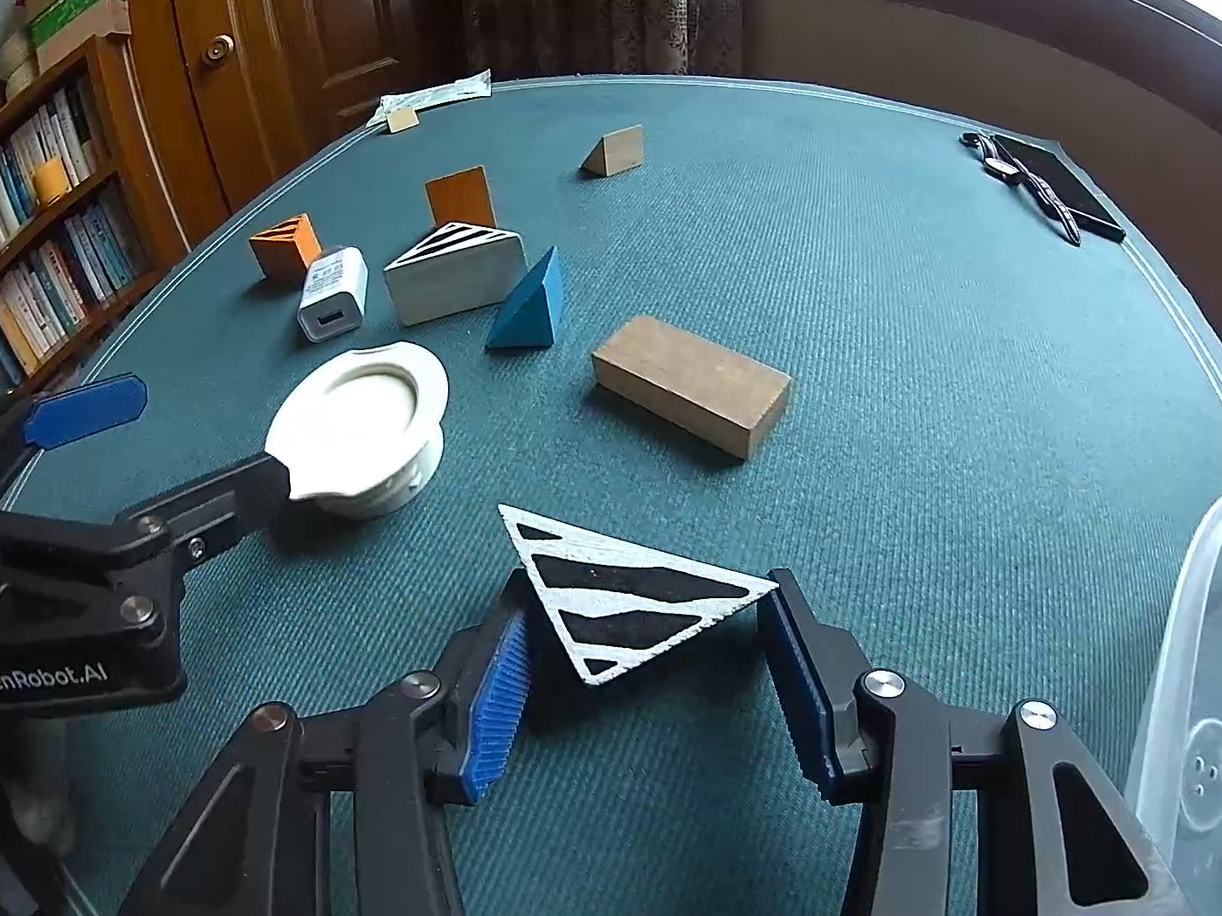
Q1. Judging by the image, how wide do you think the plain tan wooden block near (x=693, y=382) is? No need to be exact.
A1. 30 mm.

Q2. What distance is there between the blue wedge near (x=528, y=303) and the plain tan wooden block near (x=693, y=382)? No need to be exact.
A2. 67 mm.

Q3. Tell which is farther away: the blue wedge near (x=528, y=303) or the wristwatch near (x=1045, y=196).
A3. The wristwatch.

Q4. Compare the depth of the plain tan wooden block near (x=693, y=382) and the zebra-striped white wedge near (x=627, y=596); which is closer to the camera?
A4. The zebra-striped white wedge.

